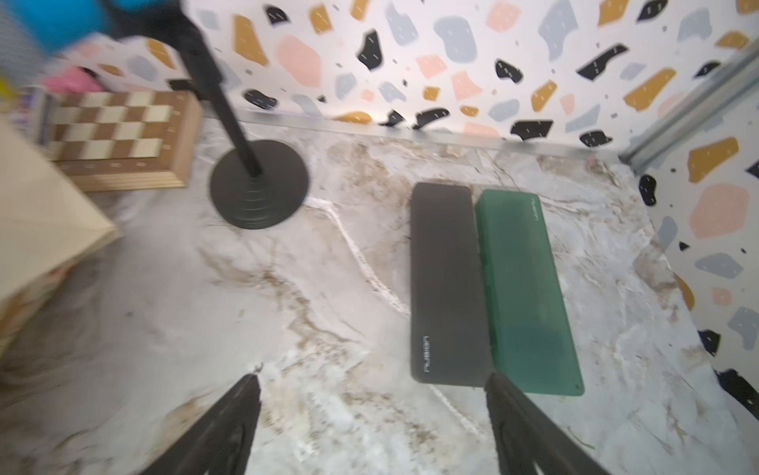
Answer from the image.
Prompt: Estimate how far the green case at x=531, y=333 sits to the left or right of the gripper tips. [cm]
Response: Roughly 14.3cm to the right.

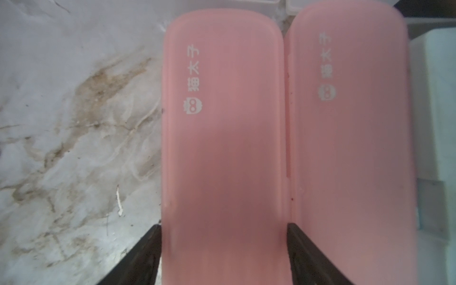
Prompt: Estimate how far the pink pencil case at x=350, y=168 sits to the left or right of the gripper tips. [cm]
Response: Roughly 7.4cm to the right.

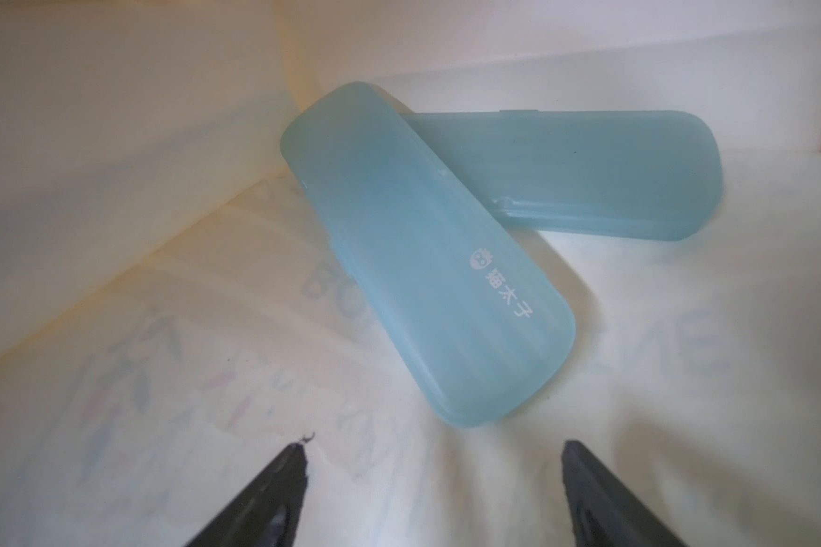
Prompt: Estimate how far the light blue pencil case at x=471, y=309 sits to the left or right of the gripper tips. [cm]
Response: Roughly 1.6cm to the right.

